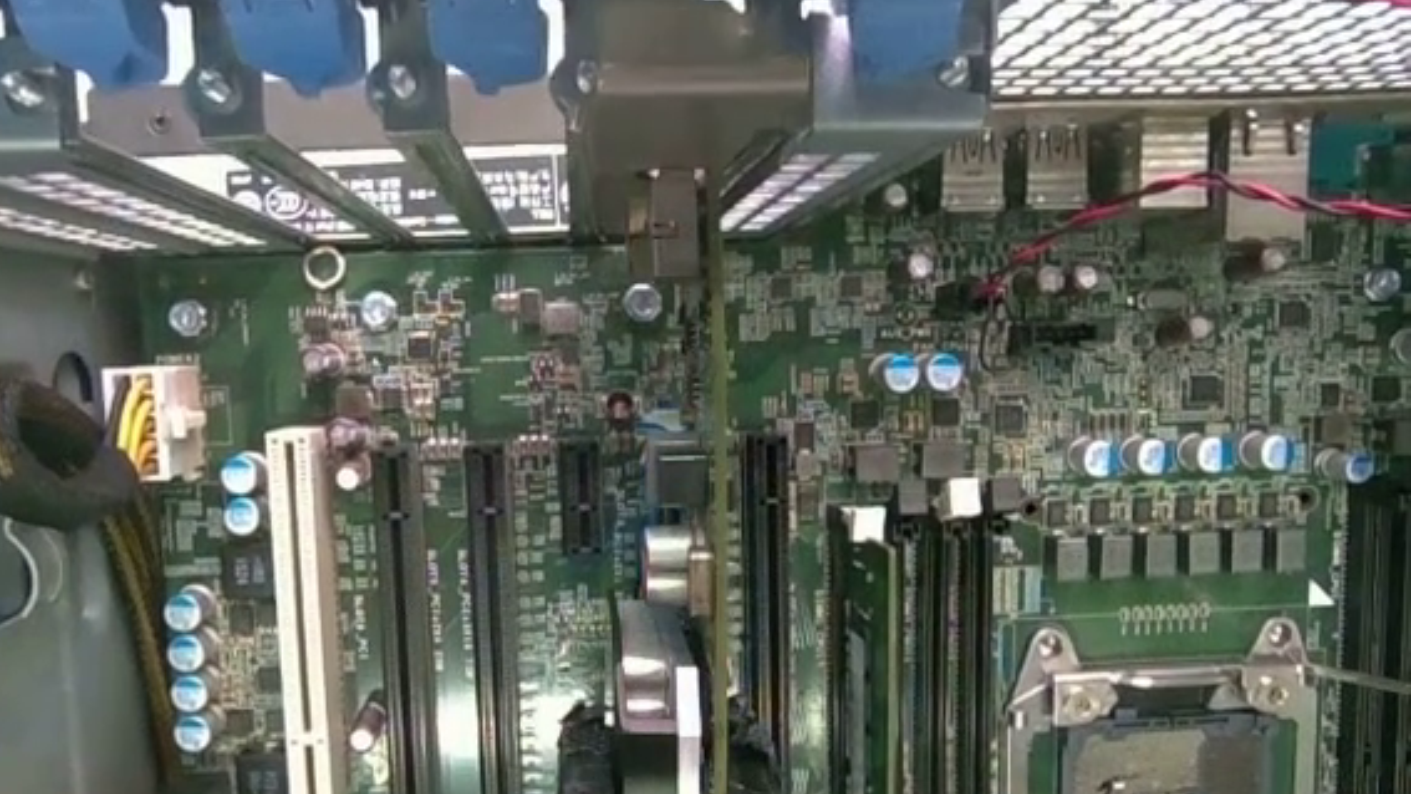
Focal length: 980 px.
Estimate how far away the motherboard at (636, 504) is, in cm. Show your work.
Real size ≈ 26.5 cm
Endpoints: (211, 452), (1342, 592)
Size in the image = √((1342 − 211)² + (592 − 452)²) = 1140 px
Distance from the camera = focal length × real size / size in the image = 980 × 26.5 / 1140 = 22.8 cm
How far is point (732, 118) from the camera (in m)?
0.112
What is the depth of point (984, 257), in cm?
21.9
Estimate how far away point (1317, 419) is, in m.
0.226
